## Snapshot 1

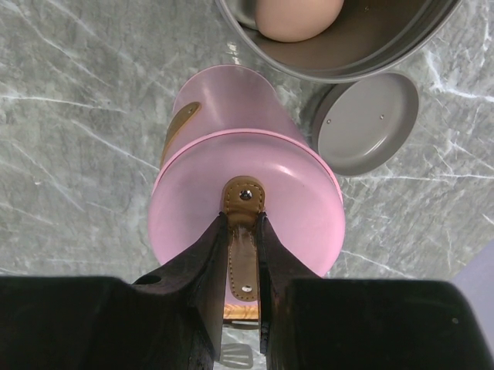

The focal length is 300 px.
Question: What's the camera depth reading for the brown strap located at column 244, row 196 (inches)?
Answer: About 5.6 inches from the camera.

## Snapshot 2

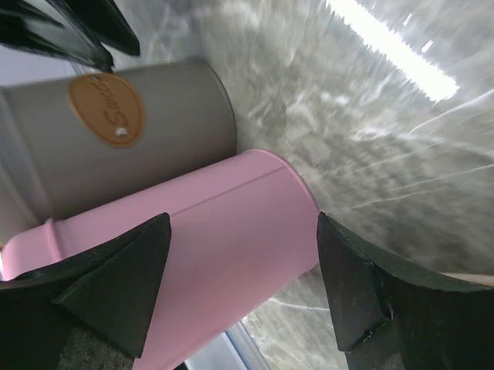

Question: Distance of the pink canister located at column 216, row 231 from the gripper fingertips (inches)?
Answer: 0.9 inches, roughly.

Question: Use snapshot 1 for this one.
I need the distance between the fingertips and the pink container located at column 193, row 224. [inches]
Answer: It's 1.0 inches.

